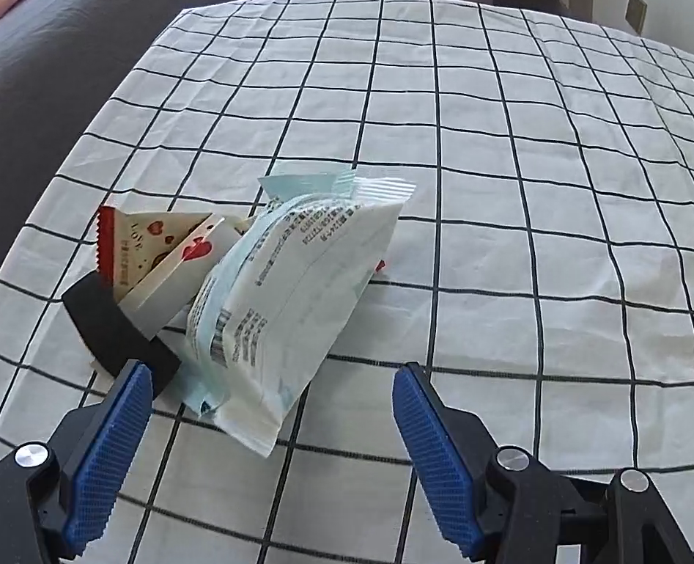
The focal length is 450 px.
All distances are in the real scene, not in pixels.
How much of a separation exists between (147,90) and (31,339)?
19.8cm

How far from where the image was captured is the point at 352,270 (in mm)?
155

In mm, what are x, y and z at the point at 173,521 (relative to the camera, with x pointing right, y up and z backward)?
(-61, -91, -142)

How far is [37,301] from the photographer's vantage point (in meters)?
0.193

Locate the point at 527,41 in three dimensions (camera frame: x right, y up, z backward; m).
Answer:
(0.164, 0.200, -0.327)

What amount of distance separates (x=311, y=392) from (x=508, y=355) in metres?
0.081

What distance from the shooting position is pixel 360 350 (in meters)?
0.182

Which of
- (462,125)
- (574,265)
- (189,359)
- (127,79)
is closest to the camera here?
(189,359)

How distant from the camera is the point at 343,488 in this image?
0.496 feet

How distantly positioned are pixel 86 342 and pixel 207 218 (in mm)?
74

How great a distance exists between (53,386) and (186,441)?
7.1cm

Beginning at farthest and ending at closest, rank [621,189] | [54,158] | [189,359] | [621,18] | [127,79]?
[621,18] > [54,158] > [127,79] > [621,189] > [189,359]

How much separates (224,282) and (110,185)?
0.480ft

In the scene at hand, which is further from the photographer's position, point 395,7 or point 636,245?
point 395,7

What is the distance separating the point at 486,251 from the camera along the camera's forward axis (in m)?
0.206

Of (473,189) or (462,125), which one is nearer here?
(473,189)

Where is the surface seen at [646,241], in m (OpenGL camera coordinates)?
(0.165, 0.018, -0.205)

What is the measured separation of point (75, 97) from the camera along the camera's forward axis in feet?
1.560

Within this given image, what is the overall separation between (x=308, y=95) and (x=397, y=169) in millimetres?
95

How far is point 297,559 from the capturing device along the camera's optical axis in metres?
0.136

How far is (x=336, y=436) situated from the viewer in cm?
16.3

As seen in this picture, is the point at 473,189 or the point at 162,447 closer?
the point at 162,447

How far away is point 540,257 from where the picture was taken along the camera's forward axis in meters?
0.203
